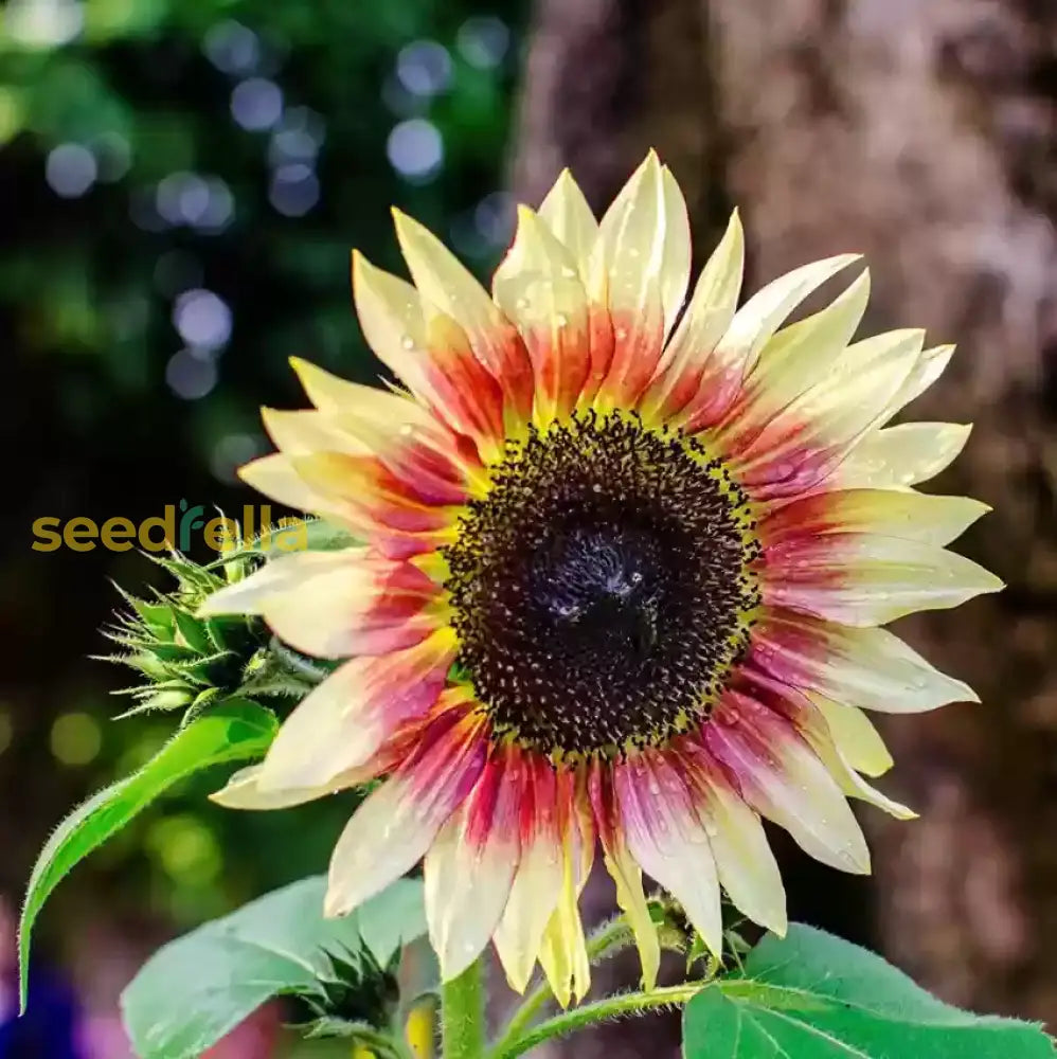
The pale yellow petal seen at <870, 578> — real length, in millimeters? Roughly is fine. It measures roughly 43mm.
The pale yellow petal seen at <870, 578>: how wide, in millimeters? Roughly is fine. roughly 17mm
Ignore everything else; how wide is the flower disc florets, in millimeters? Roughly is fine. I'd estimate 59mm.
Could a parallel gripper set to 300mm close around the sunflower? yes
